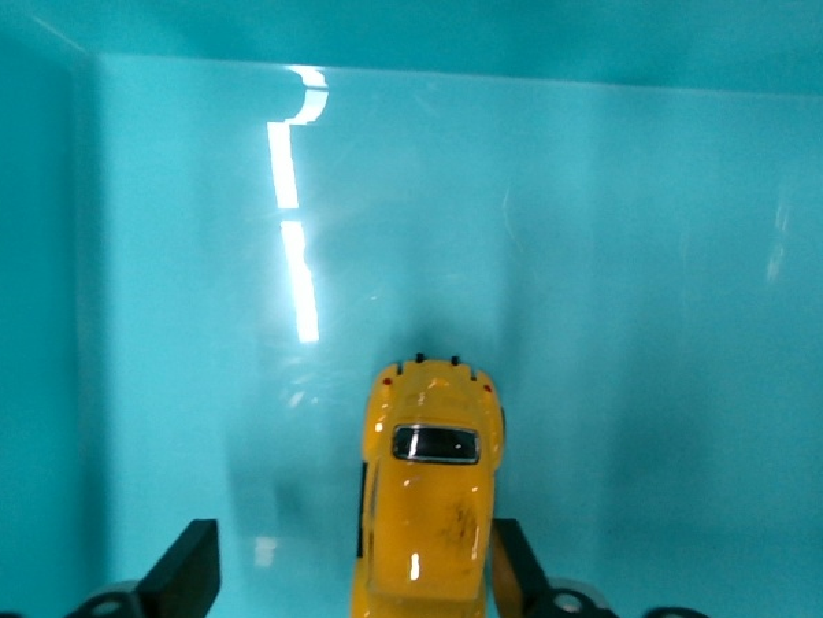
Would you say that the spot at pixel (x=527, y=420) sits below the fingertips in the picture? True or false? False.
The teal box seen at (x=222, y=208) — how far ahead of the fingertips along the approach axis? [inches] 1.0 in.
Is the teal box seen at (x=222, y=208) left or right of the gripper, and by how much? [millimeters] Left 47 mm.
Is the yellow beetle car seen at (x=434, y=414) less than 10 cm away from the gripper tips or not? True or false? True.
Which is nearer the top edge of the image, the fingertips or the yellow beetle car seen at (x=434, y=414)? The yellow beetle car seen at (x=434, y=414).
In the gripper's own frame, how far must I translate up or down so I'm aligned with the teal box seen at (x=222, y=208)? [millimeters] Up 104 mm.
